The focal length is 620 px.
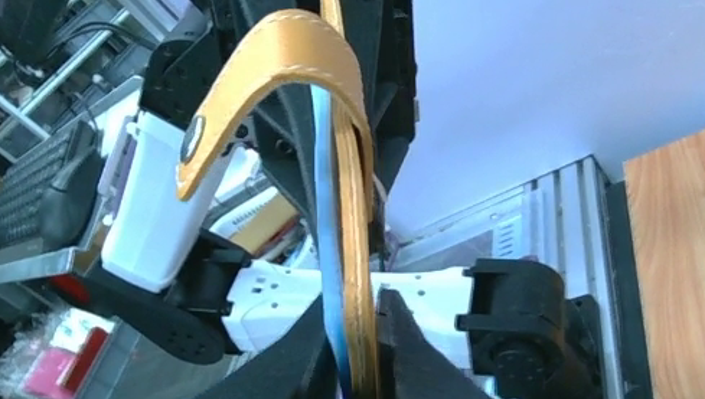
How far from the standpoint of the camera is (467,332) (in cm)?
42.4

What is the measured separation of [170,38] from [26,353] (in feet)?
11.798

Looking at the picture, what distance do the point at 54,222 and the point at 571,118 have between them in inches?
21.02

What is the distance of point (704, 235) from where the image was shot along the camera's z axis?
20.82 inches

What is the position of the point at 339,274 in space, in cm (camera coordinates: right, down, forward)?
(-0.2, 1.3, 10.5)

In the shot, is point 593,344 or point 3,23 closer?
point 593,344

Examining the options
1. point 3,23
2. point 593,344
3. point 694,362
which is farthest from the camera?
point 3,23

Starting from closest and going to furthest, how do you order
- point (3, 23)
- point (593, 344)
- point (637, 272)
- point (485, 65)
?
point (593, 344) → point (637, 272) → point (485, 65) → point (3, 23)

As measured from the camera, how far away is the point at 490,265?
0.460 metres

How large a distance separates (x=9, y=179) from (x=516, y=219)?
0.661 meters

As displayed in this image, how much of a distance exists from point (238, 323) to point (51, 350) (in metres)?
3.167

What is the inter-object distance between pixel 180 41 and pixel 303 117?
6.27 inches

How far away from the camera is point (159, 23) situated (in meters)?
0.681

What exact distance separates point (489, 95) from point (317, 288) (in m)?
0.327

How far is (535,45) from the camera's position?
2.083ft

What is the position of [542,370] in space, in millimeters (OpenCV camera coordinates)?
(134, 120, 423)

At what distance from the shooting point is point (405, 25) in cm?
22.0

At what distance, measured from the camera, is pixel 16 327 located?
3.869 m

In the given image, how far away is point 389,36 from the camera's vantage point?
0.696 ft

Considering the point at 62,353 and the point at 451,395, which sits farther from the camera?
the point at 62,353

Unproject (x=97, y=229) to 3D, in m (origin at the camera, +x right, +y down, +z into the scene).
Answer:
(-0.223, 0.027, 0.556)

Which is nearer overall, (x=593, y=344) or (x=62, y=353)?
(x=593, y=344)

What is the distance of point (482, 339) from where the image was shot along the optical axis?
16.71 inches
